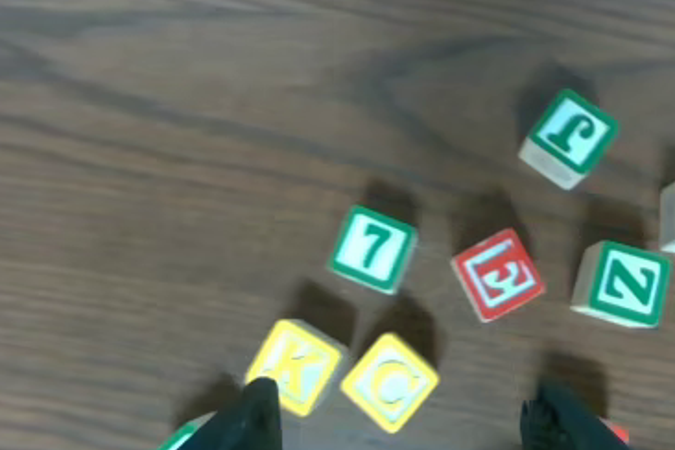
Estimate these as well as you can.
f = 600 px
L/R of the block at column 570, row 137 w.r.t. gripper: Right.
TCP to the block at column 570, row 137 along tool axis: 17.7 cm.
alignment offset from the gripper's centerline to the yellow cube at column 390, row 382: 0.3 cm to the left, then 10.2 cm down.
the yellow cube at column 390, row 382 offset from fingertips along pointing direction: 11.6 cm.
